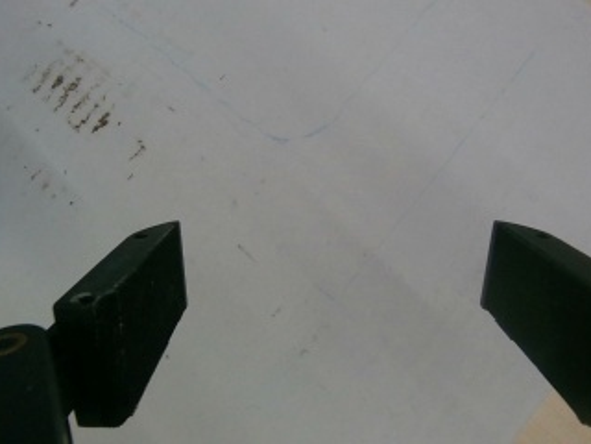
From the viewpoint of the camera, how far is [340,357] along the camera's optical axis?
23.0cm

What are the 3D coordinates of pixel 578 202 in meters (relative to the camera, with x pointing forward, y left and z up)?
(0.235, -0.168, 0.011)

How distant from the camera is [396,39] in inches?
10.23

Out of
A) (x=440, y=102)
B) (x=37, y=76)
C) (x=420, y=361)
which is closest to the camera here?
(x=420, y=361)

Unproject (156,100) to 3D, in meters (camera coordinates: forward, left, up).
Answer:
(0.264, 0.092, 0.080)

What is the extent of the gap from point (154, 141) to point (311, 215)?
4.43 inches

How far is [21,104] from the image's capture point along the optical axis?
0.270m

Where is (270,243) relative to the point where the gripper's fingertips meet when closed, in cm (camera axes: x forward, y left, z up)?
(13.1, 2.4, -0.6)

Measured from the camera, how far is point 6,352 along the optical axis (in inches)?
2.42

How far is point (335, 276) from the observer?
23.7 cm

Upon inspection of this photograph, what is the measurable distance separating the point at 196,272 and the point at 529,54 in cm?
24.9

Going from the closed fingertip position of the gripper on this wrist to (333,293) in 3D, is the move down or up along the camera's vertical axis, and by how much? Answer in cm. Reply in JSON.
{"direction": "down", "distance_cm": 3.5}

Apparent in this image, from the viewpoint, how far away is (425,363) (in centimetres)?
22.6

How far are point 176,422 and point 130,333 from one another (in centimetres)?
18.7

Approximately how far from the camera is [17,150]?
265 mm

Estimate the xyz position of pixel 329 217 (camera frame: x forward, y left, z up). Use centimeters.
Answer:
(24.4, -2.1, 0.3)

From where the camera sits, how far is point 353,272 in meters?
0.237

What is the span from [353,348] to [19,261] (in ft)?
0.702

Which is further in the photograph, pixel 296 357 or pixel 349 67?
pixel 349 67

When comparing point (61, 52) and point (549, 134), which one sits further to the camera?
point (61, 52)

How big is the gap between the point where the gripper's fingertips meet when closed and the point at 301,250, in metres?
0.130

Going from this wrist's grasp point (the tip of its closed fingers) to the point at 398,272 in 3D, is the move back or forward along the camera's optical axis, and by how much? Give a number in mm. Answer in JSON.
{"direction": "forward", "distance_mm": 123}

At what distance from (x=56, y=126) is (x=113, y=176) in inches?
2.17

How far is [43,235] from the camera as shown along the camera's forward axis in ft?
0.833

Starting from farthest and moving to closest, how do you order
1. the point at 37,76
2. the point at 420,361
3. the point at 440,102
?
the point at 37,76 > the point at 440,102 > the point at 420,361

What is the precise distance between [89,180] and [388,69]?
0.673ft
